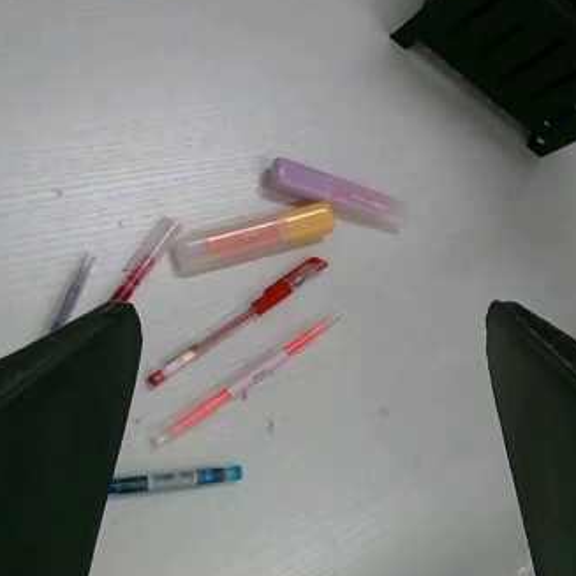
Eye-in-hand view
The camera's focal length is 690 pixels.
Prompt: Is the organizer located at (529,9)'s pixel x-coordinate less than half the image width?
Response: no

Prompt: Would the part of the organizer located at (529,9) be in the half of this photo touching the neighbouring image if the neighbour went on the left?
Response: no

